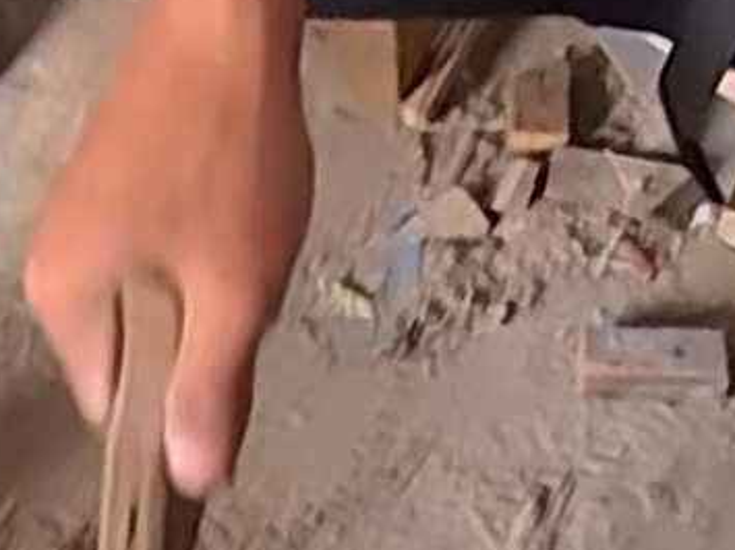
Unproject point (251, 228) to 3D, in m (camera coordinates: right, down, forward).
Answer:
(-0.029, -0.012, 0.378)

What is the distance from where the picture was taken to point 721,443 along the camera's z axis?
0.72 meters

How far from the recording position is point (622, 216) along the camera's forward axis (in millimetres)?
743

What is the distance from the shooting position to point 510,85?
78.6 centimetres

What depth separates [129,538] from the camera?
419 mm

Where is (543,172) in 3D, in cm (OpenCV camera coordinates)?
(8.9, -5.2, 75.4)

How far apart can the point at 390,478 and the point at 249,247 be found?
0.36m

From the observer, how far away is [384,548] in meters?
0.71

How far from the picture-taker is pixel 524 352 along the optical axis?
736mm

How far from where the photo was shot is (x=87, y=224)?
0.39 metres

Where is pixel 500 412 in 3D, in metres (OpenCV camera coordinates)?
(0.064, 0.065, 0.728)

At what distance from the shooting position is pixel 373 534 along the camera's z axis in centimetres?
71.2

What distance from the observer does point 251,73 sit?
0.38m

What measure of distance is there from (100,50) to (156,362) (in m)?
0.45
